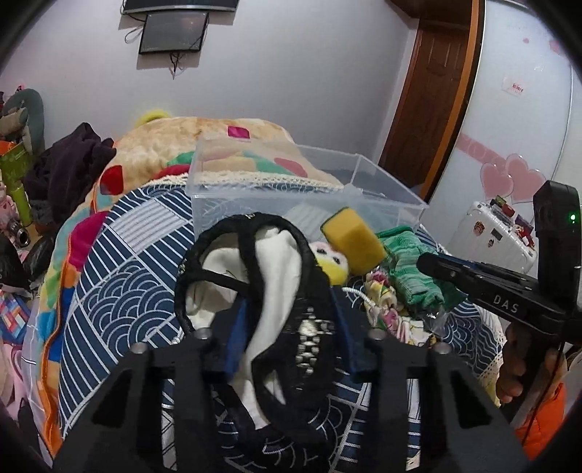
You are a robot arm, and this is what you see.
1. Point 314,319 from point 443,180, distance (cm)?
Measured point to point, point 314,319 and point 443,180 are 140.2 cm apart.
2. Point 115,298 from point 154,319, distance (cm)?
Measured point to point, point 115,298 and point 154,319 are 4.2 cm apart.
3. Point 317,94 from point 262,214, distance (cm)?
Measured point to point, point 317,94 and point 262,214 are 179.0 cm apart.
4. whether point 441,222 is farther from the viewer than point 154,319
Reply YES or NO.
YES
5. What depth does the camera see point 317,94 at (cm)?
Point 317,94 has a depth from the camera of 152.6 cm.
